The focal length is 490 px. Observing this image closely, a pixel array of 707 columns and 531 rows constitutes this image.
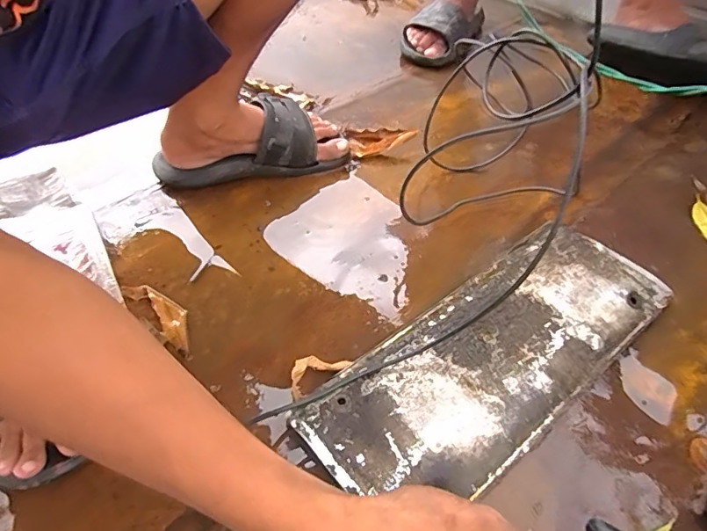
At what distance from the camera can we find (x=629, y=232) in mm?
591

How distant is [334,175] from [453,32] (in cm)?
41.0

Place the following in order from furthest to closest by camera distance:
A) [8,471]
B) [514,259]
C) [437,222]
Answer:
[437,222]
[514,259]
[8,471]

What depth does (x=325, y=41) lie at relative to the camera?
3.221 ft

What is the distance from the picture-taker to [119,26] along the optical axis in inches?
16.13

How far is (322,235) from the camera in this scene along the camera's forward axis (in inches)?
23.69

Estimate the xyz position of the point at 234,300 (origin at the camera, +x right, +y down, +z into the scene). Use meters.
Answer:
(-0.128, 0.037, 0.527)

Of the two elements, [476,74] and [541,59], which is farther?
[476,74]

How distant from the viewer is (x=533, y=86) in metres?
0.69

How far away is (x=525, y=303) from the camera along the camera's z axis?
0.51 m

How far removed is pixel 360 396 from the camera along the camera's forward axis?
436 mm

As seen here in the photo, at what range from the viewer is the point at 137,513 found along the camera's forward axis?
37.4cm

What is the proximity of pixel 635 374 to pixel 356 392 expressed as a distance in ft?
0.87

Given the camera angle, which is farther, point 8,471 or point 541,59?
point 541,59

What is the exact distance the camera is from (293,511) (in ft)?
0.71

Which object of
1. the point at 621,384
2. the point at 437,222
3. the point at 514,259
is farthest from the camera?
the point at 437,222

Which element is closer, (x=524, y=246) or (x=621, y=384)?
(x=621, y=384)

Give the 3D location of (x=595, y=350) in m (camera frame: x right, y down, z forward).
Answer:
(0.232, 0.081, 0.470)

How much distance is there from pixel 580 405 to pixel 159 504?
361 millimetres

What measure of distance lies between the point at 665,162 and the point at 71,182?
2.622 feet

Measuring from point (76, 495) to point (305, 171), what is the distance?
1.460ft

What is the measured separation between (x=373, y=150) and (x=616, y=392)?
44.1 cm

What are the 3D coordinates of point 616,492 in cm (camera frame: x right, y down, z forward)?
(20.8, 18.0, 38.7)
